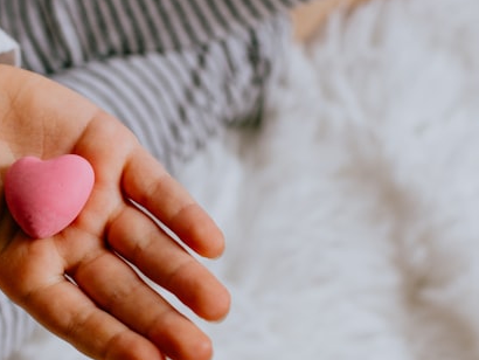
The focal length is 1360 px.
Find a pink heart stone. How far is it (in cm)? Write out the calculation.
Position in the image: (48, 193)
Edge pixels: (11, 213), (91, 168)
Span in pixels = sqrt((91 - 11)**2 + (213 - 168)**2) = 92 px
Real span ~ 2.8 cm
Distance from the camera = focal length * real span / span in pixels = 1360 * 2.8 / 92 = 41.4 cm
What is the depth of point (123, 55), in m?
0.589
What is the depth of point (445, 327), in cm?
55.9
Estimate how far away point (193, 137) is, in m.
0.581
